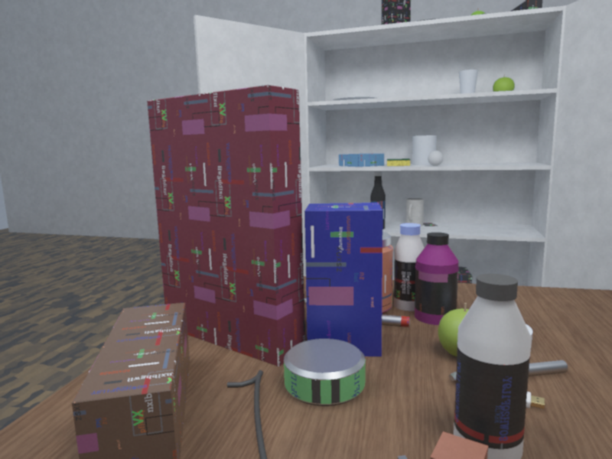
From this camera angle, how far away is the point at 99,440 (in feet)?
1.062

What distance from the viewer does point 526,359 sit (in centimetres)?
33.5

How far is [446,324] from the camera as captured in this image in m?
0.513

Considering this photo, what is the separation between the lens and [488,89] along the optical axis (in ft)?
5.747

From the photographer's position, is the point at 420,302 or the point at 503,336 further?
the point at 420,302

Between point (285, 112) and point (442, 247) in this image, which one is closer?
point (285, 112)

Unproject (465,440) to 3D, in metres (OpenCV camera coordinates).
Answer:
(0.119, 0.157, 0.328)

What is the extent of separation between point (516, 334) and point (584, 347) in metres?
0.286

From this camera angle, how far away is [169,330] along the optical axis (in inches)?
17.11

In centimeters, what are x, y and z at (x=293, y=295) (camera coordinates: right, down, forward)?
(-1.5, 7.8, 52.0)

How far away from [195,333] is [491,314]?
1.292 ft

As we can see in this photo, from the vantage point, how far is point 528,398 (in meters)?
0.422

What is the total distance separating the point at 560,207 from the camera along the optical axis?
4.830ft

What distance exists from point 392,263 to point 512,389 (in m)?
0.333

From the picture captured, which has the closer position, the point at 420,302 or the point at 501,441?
the point at 501,441

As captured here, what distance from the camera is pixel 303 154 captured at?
1.734 meters

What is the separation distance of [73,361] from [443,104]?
6.094 feet
